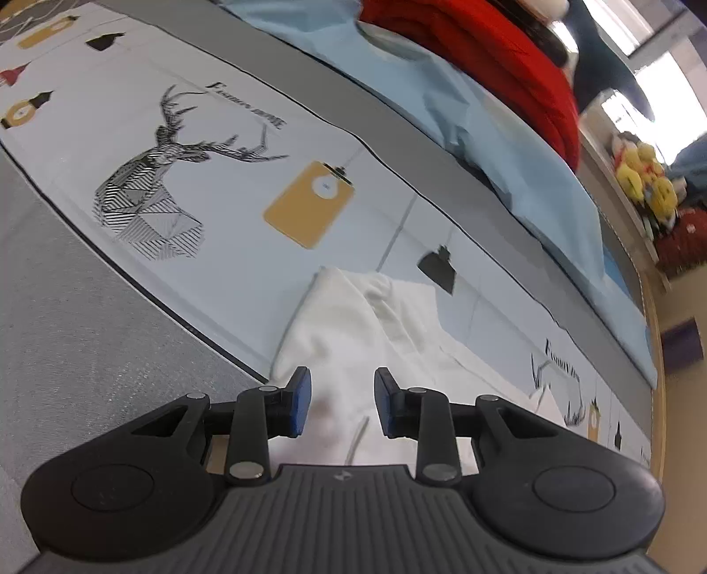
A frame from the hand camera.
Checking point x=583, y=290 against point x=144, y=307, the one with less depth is point x=144, y=307.
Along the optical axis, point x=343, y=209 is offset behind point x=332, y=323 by 0.06 metres.
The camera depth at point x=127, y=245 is 0.24 metres.
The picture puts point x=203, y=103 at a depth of 0.33 metres.
